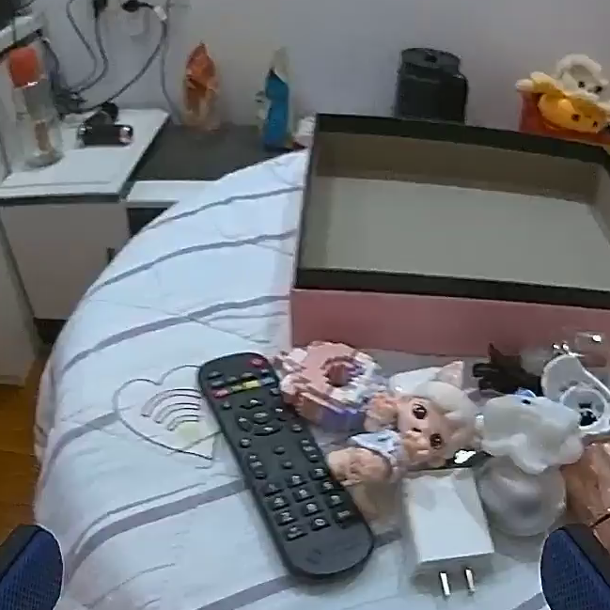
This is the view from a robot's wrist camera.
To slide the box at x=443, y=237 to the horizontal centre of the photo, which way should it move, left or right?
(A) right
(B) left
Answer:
(B)
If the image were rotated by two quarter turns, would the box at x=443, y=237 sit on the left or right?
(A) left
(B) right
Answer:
(A)
